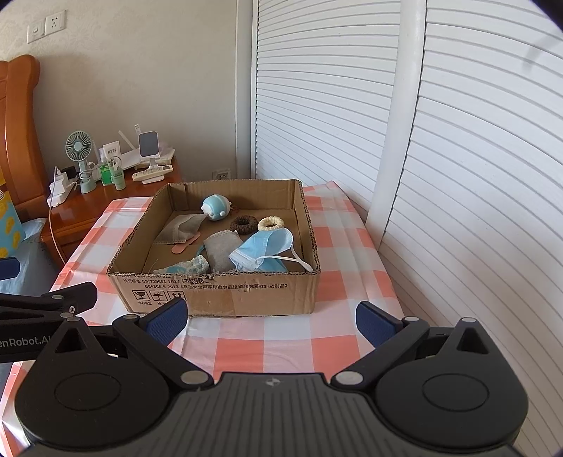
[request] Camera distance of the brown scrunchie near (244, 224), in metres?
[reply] 0.457 metres
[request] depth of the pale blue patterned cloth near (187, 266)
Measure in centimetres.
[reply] 33.9 centimetres
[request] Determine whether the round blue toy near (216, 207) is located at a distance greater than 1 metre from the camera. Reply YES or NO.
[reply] NO
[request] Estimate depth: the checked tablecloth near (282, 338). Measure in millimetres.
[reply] 301 millimetres
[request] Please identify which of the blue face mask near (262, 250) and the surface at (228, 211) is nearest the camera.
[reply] The blue face mask near (262, 250)
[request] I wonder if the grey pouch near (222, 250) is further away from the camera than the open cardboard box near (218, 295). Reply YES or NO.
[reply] YES
